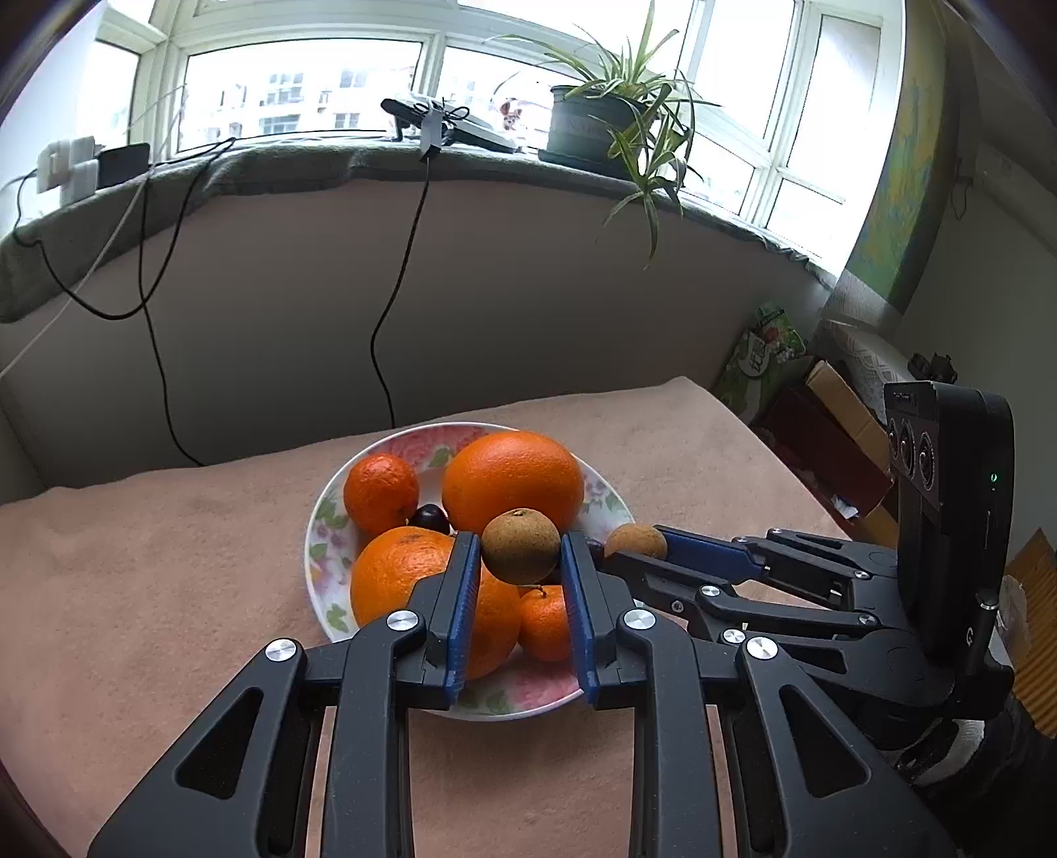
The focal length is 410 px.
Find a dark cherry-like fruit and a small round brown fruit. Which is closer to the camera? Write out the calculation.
Dark cherry-like fruit: pixel (430, 517), depth ≈ 20.6 cm
Small round brown fruit: pixel (520, 545), depth ≈ 11.4 cm
Depths: 11.4 < 20.6
Closer to the camera: small round brown fruit
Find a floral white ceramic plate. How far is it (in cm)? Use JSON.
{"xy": [318, 548], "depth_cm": 17.6}
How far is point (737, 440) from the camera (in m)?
0.371
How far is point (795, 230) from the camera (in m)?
1.441
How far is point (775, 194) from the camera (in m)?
1.403
